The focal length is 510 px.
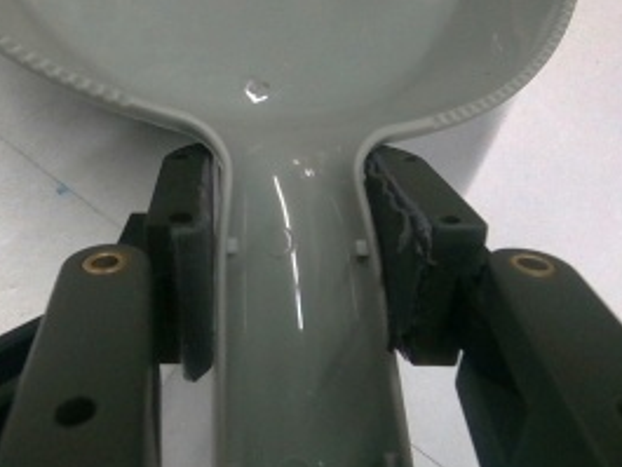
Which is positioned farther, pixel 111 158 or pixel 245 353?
pixel 111 158

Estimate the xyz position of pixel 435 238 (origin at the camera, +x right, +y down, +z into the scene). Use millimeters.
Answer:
(19, 1, 80)

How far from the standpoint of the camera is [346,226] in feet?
0.327

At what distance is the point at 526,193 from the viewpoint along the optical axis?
0.159m

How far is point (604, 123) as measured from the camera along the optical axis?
0.175 m

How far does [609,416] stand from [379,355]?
38 mm

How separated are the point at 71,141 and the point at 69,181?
1.1cm

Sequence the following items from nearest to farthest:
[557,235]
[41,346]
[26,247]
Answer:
[41,346] → [26,247] → [557,235]

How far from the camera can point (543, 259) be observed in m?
0.084

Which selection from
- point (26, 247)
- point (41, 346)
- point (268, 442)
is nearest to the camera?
point (41, 346)

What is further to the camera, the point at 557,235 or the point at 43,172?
the point at 557,235

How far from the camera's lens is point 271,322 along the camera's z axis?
0.294 ft

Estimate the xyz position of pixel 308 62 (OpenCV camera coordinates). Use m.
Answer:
(-0.001, -0.047, 0.141)

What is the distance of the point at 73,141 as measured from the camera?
0.125m

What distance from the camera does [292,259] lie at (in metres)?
0.095

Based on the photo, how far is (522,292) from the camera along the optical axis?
0.248 ft

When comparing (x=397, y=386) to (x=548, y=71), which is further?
(x=548, y=71)

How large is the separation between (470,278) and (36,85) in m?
0.115

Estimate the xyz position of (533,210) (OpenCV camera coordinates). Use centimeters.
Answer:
(6.5, -0.7, 15.8)

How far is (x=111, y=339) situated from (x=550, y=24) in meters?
0.129

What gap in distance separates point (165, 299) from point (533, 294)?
0.182ft

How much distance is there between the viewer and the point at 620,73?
0.601 ft

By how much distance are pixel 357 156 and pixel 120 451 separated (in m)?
0.074
